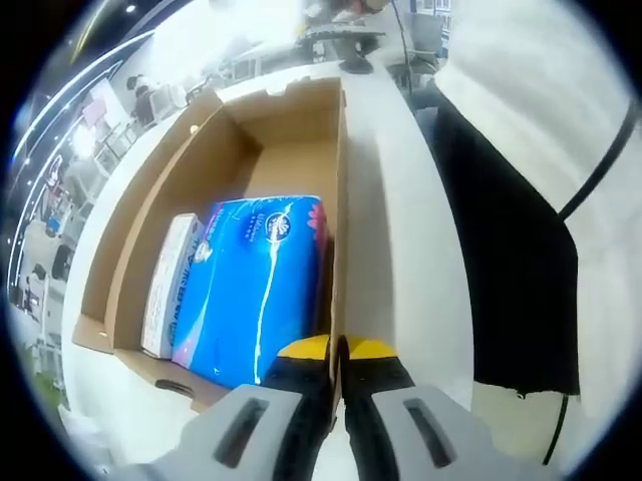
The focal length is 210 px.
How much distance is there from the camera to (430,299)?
155 millimetres

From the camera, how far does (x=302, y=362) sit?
78mm

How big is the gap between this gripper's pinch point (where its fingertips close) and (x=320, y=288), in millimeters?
25

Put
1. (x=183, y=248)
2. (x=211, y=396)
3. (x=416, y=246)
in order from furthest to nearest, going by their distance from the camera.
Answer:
(x=416, y=246) → (x=183, y=248) → (x=211, y=396)

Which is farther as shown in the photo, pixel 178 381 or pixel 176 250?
pixel 176 250

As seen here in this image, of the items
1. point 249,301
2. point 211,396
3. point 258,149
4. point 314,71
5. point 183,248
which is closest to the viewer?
point 211,396

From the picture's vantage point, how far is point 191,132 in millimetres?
220

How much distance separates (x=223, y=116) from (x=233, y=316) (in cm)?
23.2

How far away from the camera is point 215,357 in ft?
0.32

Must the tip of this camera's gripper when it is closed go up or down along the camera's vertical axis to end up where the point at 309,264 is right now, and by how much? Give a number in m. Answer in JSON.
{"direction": "up", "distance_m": 0.039}

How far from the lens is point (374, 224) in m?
0.19

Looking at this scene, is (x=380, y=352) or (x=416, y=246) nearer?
(x=380, y=352)

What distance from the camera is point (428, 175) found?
0.699 feet

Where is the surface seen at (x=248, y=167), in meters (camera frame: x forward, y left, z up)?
(0.252, 0.111, 0.101)

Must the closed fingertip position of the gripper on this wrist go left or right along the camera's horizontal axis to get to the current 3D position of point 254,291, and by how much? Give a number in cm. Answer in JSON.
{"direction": "left", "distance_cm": 4.2}

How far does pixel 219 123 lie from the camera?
0.645ft

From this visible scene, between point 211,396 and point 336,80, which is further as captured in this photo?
point 336,80

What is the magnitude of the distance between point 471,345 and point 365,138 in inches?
10.36

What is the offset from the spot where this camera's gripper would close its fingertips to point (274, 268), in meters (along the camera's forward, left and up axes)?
(-0.005, 0.031, 0.037)

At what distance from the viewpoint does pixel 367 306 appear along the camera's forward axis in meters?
0.16

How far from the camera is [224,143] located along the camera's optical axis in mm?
212

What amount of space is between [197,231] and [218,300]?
68 millimetres

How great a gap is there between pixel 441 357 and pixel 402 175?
184 mm

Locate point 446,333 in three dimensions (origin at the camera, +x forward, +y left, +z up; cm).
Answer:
(14.0, -9.0, -7.0)

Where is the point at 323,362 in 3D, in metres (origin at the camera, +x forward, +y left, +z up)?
(0.077, 0.004, -0.048)

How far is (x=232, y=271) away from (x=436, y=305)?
15.3 cm

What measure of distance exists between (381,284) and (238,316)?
0.365ft
